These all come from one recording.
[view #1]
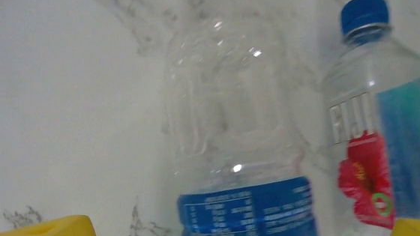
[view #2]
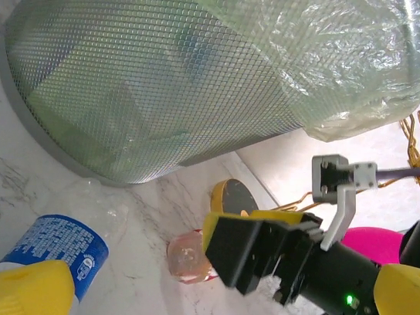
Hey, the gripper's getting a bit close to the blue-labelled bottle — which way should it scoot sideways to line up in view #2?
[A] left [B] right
[A] left
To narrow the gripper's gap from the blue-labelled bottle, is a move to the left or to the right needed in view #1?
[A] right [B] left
[A] right
